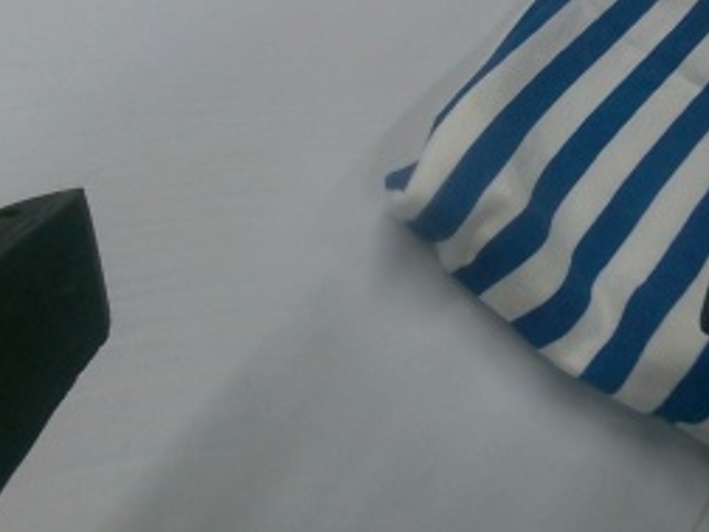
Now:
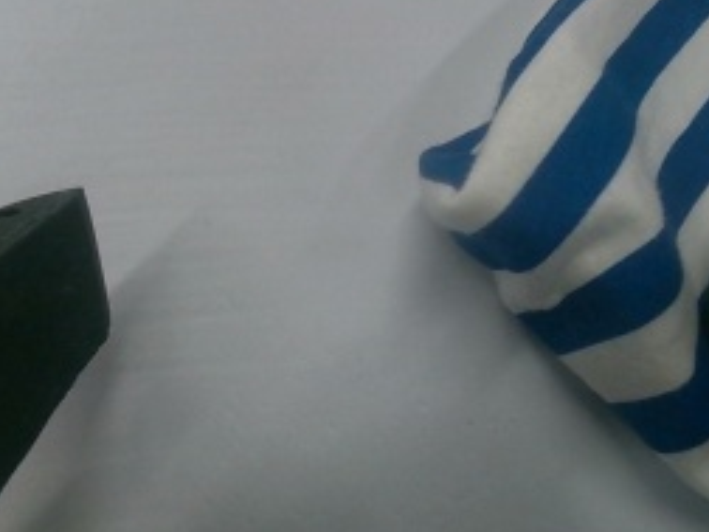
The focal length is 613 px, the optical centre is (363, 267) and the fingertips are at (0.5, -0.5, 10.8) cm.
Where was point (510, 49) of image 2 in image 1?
[437, 109]
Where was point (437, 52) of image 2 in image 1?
[394, 111]
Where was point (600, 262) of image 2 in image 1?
[491, 230]
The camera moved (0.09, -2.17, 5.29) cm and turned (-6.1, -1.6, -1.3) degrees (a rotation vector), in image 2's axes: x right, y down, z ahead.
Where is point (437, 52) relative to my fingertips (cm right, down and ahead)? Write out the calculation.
Match in image 1: (394, 111)
Lens distortion: small, but the shift is too small to rely on once the turn is undone
Depth ≈ 12.3 cm
Right of the camera = (x - centre x) × depth / focal length = (437 - 363) × 12.3 / 613 = 1.5 cm
Down from the camera = (y - centre y) × depth / focal length = (52 - 267) × 12.3 / 613 = -4.3 cm
From the fingertips = (right, down, depth) - fingertips = (1.5, -4.3, 12.3) - (0.5, -0.5, 10.8) = (1.0, -3.8, 1.5) cm
Between the fingers? no
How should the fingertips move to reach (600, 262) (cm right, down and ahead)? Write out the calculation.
Match in image 1: (491, 230)
Lens distortion: small
Corrected for the turn = (491, 230) rotated by (6.1, 1.6, 1.3) degrees = (512, 167)
Disparity in y = 167 - 262 = -95 px
Pixels from centre = 167 - 267 = -100 px
Depth = (focal length × move down - pixels from centre × move ahead) / disparity = (613 × (-2.17) - (-100) × 5.29) / (-95) = (-1330.21 - (-529)) / (-95) = -801.21 / (-95) = 8.4 cm
Right of the camera = (x - centre x) × depth / focal length = (600 - 363) × 8.4 / 613 = 3.2 cm
Down from the camera = (y - centre y) × depth / focal length = (262 - 267) × 8.4 / 613 = -0.1 cm
From the fingertips = (right, down, depth) - fingertips = (3.2, -0.1, 8.4) - (0.5, -0.5, 10.8) = (2.7, 0.4, -2.4) cm
Between the fingers? maybe
